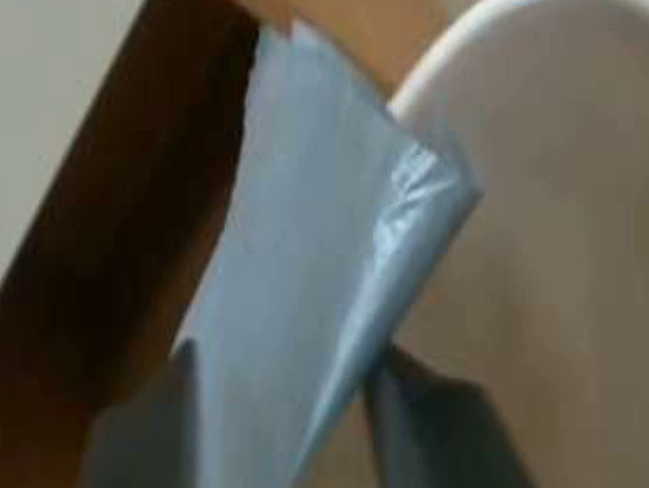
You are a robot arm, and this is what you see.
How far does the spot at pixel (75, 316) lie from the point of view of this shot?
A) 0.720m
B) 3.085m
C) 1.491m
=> A
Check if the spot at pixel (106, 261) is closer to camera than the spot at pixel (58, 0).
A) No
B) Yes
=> A
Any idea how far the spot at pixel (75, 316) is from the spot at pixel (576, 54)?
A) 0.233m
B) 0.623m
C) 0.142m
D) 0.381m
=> B
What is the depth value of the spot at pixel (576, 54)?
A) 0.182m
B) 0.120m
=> A
